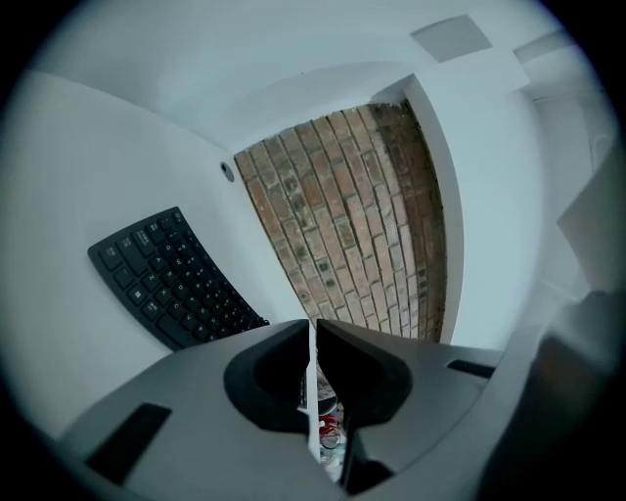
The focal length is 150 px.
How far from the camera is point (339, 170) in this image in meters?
0.416

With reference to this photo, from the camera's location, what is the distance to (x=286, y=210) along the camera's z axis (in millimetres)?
445

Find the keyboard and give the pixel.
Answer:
(172, 278)

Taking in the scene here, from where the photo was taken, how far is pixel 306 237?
47.6cm

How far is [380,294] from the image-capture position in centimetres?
57.2

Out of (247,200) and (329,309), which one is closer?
(247,200)

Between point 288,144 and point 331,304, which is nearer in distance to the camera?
point 288,144

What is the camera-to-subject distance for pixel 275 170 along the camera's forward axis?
40.3 centimetres

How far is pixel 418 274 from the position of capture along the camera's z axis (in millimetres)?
560

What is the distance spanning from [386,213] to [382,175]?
13.0 cm

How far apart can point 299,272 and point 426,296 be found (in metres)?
0.645

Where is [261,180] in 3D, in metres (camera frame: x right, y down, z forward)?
(-0.151, -0.211, 0.410)

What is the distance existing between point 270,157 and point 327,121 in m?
0.206

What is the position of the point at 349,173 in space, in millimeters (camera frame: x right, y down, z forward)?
(118, -238, 420)

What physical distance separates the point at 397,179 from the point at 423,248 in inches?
11.77

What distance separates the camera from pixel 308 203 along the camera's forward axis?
1.448 ft

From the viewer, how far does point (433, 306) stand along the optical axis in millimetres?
638
